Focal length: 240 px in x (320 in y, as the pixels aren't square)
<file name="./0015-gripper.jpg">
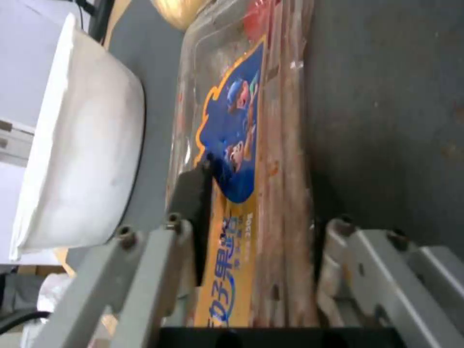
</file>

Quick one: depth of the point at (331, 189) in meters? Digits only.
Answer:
0.109
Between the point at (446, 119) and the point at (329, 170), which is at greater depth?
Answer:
point at (329, 170)
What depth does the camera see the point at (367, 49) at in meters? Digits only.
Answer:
0.110
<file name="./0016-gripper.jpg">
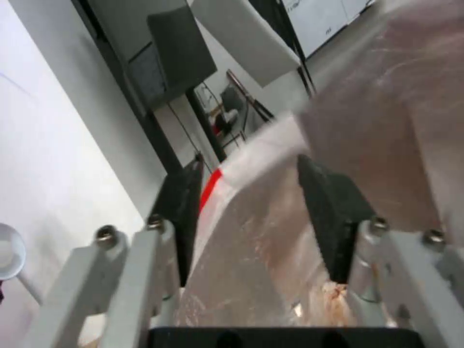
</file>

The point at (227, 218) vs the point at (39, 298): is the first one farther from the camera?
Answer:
no
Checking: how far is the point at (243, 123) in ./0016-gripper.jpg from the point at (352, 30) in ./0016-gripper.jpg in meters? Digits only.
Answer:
1.388
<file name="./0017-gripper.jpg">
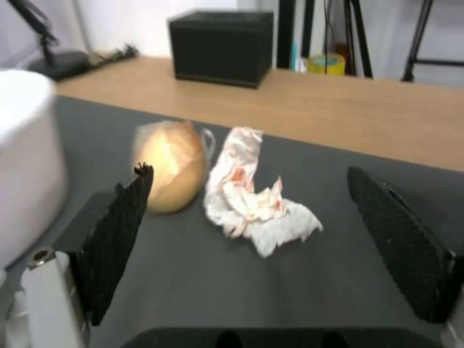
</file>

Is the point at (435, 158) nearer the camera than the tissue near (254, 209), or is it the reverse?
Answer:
tissue near (254, 209)
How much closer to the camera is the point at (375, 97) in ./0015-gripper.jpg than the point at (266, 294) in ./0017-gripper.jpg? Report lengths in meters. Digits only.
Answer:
0.078
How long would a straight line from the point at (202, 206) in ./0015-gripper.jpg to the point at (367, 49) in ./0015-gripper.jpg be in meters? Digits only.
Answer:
0.094
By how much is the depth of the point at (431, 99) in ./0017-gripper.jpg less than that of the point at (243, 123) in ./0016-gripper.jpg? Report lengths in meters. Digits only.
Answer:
1.748
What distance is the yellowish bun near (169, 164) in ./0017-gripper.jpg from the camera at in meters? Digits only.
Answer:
0.220
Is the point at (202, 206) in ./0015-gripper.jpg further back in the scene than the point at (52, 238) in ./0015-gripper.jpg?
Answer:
no
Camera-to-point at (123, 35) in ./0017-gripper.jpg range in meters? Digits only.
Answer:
0.715
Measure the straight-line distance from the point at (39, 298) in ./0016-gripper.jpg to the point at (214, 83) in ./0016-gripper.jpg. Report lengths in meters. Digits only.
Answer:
2.015
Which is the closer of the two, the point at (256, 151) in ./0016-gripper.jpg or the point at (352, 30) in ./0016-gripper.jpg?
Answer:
point at (256, 151) in ./0016-gripper.jpg
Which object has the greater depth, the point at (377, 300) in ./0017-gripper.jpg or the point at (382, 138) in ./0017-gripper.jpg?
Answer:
point at (382, 138) in ./0017-gripper.jpg
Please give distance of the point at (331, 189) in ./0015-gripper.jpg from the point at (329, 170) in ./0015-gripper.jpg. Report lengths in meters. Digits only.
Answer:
0.007
